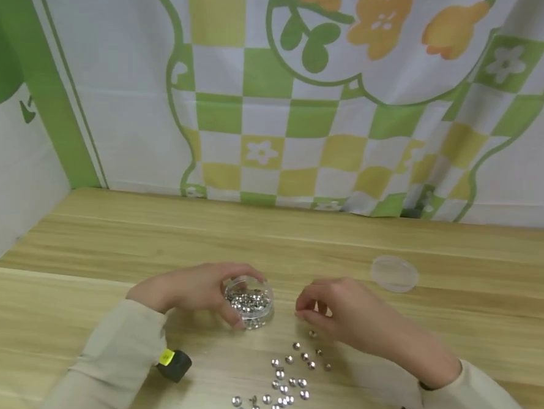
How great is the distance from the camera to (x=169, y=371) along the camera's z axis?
30.9 cm

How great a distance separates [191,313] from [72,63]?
610 millimetres

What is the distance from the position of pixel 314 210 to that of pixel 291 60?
32.0 centimetres

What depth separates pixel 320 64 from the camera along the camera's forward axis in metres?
0.421

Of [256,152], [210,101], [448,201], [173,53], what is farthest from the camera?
[448,201]

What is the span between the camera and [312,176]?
57.7 centimetres

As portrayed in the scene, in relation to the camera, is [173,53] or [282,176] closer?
[173,53]

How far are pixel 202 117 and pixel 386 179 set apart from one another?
0.350m

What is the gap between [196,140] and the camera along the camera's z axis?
1.671 feet

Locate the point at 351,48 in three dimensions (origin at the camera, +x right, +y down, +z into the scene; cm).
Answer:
(10.6, -23.2, 41.3)

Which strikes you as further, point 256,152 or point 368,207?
point 368,207

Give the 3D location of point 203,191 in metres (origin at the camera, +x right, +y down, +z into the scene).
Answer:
(-0.141, -0.030, 0.607)

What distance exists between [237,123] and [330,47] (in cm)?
17.4

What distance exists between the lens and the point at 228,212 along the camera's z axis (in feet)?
1.931

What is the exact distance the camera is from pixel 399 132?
497 millimetres

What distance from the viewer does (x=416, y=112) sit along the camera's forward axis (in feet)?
1.553

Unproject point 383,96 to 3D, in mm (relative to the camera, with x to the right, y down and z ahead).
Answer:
(164, -177, 460)

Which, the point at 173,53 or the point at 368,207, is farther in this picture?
the point at 368,207

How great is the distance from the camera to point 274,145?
51.0cm

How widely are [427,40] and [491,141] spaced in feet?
0.702

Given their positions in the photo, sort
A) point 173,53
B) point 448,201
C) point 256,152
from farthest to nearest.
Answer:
point 448,201, point 256,152, point 173,53

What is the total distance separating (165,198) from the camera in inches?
24.05

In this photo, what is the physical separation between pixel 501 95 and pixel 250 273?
1.541 feet
